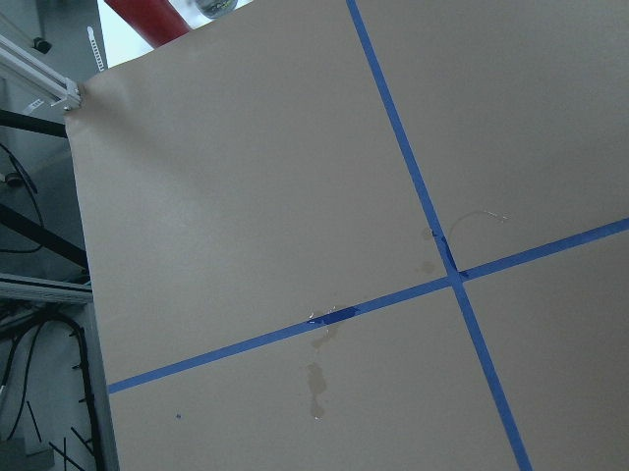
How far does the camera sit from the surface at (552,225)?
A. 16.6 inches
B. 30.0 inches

A

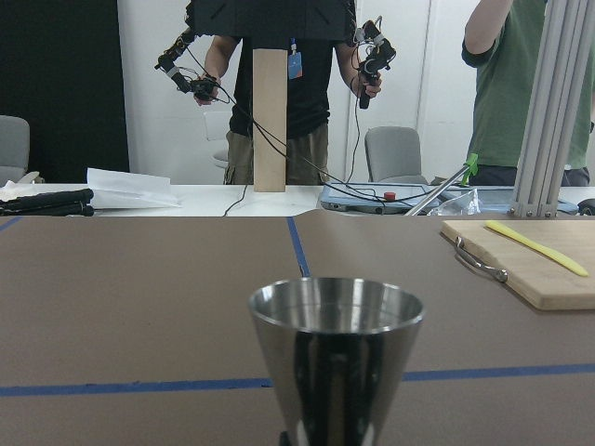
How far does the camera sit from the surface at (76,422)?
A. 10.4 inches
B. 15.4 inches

A

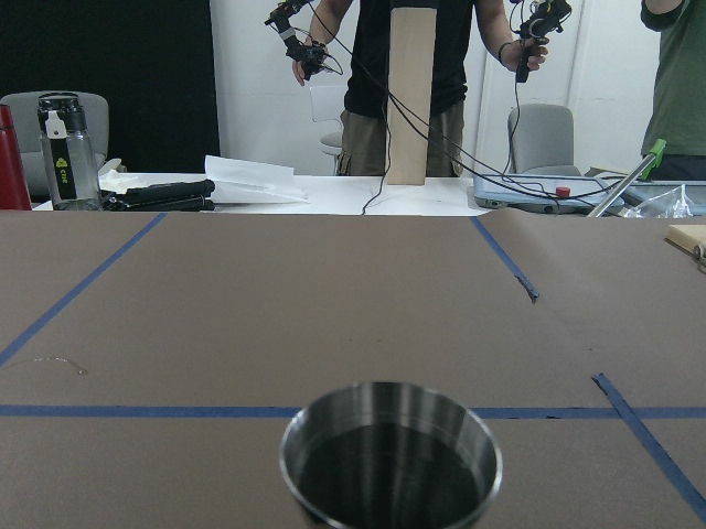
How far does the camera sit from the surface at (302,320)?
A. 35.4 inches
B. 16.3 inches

B

